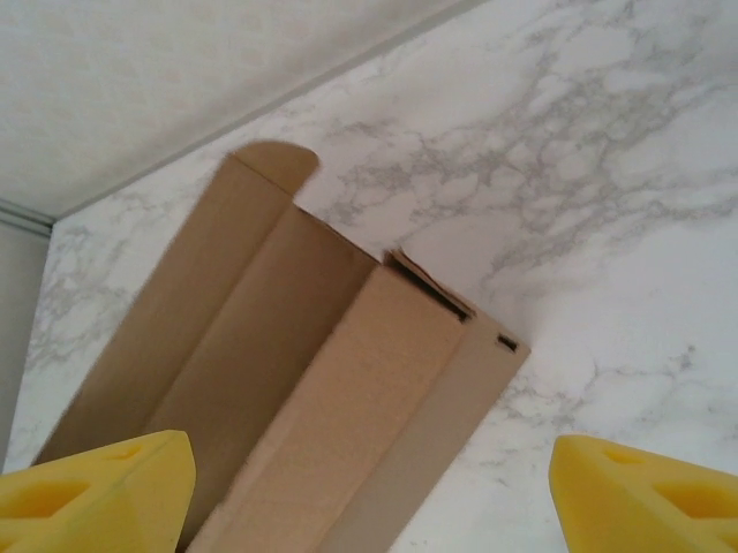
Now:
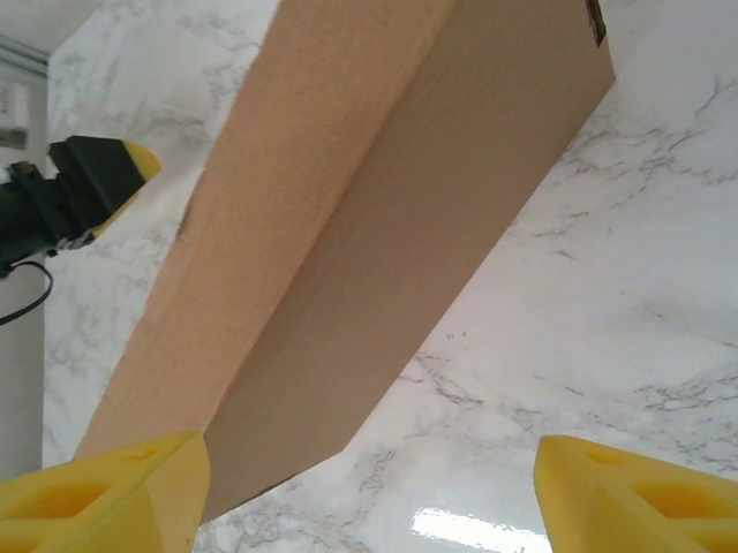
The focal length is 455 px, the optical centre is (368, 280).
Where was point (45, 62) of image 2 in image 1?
[49, 226]
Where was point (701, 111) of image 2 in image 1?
[588, 386]
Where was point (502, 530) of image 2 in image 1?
out of view
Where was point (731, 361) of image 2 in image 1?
out of view
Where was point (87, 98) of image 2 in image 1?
[88, 268]
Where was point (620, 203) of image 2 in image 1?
[540, 446]
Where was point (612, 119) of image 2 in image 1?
[531, 381]
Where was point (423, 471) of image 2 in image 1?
out of view
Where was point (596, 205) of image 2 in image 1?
[523, 445]
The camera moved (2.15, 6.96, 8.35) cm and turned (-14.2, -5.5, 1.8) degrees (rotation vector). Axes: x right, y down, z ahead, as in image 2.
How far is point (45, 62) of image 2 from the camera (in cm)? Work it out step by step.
In image 1: (49, 226)
Lens distortion: small
Without the rotation = (49, 226) rotated by (14.2, 5.5, -1.8) degrees = (91, 123)
Parallax in y = 123 − 62 = 61 px
Pixels from centre = 123 − 280 = -157 px
Depth = (focal length × move down − pixels from centre × move ahead) / parallax = (455 × 6.96 − (-157) × 8.35) / 61 = (3166.8 − (-1310.95)) / 61 = 4477.75 / 61 = 73.4 cm
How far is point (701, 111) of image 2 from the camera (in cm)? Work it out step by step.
In image 1: (588, 386)
Lens distortion: small
Without the rotation = (588, 386) rotated by (14.2, 5.5, -1.8) degrees = (640, 266)
Parallax in y = 266 − 111 = 155 px
Pixels from centre = 266 − 280 = -14 px
Depth = (focal length × move down − pixels from centre × move ahead) / parallax = (455 × 6.96 − (-14) × 8.35) / 155 = (3166.8 − (-116.9)) / 155 = 3283.7 / 155 = 21.2 cm
